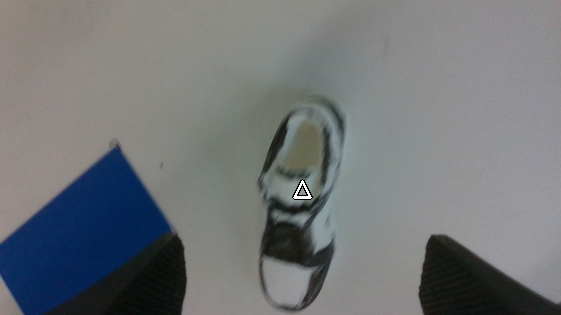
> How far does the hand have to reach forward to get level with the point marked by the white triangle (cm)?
11.9 cm
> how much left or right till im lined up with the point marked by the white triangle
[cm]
right 0.7 cm
